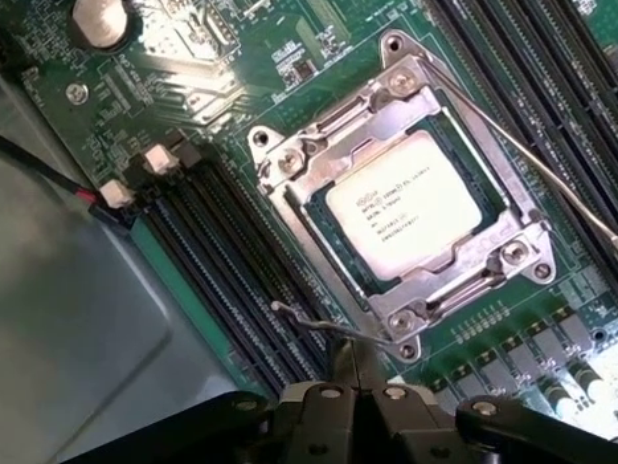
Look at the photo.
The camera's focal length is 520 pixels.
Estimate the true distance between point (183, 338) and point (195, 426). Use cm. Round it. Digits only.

10

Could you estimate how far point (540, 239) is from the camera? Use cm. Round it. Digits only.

18

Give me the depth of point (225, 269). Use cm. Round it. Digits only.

19

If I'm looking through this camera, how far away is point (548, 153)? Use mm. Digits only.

171

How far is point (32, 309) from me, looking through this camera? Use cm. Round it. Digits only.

14

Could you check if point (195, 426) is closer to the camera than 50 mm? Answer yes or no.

no

